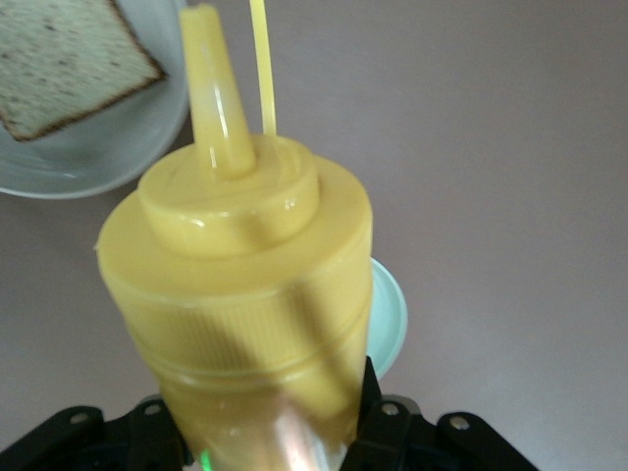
* **the point at (111, 286) observed depth:** 6.9 centimetres
* **measured depth of the point at (449, 81):** 31.3 centimetres
* **depth at the point at (576, 71):** 33.1 centimetres
* **the point at (111, 286) distance from the point at (582, 173):** 43.8 centimetres
* **farther one between the point at (270, 399) and the point at (582, 173):** The point at (582, 173)
* **farther from lens, the point at (36, 333) or the point at (33, 130):** The point at (36, 333)
* **estimated 3D distance, the point at (33, 130) to the point at (576, 71):** 43.3 centimetres
